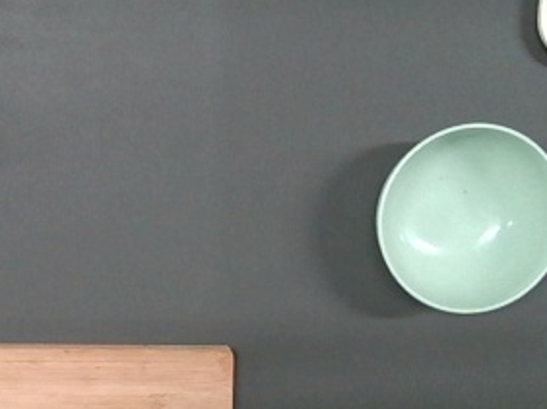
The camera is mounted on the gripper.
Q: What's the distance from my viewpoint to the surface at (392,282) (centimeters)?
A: 60.8
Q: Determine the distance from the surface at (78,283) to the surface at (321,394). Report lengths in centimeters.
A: 21.3
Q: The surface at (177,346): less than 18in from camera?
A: no
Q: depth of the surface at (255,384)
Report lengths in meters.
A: 0.597
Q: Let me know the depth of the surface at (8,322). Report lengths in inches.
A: 22.1
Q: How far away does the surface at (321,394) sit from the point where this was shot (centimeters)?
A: 60.6
